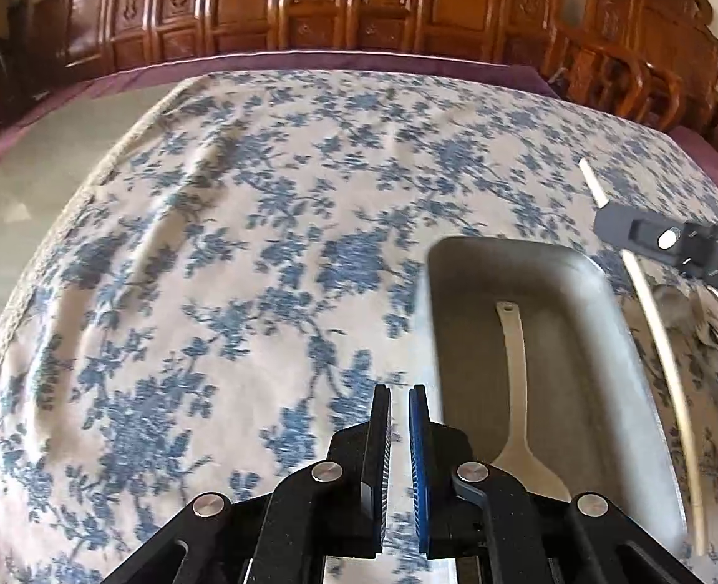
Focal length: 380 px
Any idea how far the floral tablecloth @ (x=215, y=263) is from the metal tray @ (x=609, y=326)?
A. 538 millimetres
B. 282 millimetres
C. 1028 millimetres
B

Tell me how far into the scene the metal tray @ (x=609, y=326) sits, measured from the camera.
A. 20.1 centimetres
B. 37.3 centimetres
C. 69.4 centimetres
A

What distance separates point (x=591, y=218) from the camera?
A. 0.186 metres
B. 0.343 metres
B

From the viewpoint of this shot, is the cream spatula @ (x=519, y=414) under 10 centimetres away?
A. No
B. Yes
A

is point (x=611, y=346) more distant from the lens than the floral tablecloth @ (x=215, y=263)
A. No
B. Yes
A

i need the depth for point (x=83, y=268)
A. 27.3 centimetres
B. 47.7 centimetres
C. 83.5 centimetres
A

